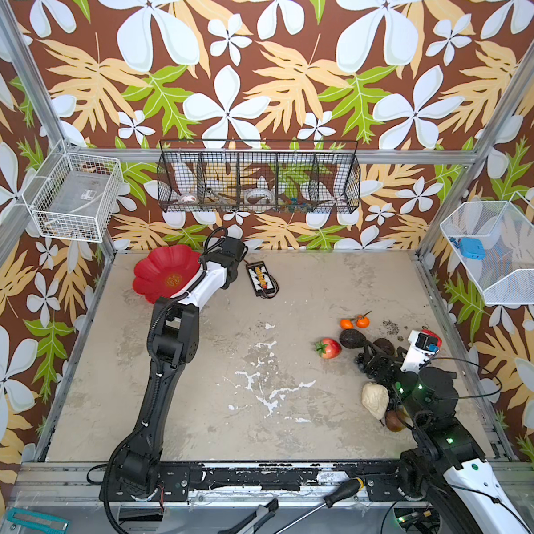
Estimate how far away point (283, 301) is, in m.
1.087
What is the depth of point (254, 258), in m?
1.211
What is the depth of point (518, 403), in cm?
82.2
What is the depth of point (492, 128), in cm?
87.5
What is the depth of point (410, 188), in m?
1.056
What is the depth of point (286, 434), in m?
0.829
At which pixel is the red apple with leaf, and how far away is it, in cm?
(327, 348), 93.0 cm
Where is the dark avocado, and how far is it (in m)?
(351, 338), 0.943 m
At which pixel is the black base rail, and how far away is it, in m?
(315, 482), 0.764 m
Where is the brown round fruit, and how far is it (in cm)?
(394, 422), 80.4 cm
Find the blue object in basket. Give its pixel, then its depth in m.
(471, 248), 0.872 m
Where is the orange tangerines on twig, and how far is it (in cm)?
(362, 321), 101.2 cm
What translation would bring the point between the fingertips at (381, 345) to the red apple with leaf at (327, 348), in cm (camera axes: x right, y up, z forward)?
-10.0, -3.4, 13.2
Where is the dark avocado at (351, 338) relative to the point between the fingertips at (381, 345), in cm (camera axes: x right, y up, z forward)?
-2.7, -0.8, 14.6
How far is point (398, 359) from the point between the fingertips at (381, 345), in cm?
9.4
